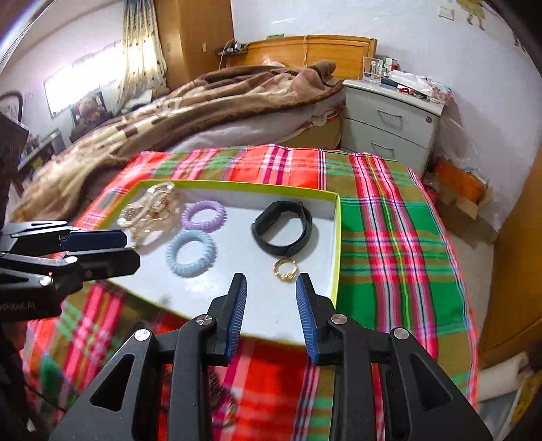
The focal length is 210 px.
Query: What's the grasp width for the black wristband?
Result: 63 mm
Query: the grey nightstand vs the black wristband, which is further away
Result: The grey nightstand
Query: Checking: how far is the brown blanket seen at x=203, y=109 from my camera right now?
Result: 550 mm
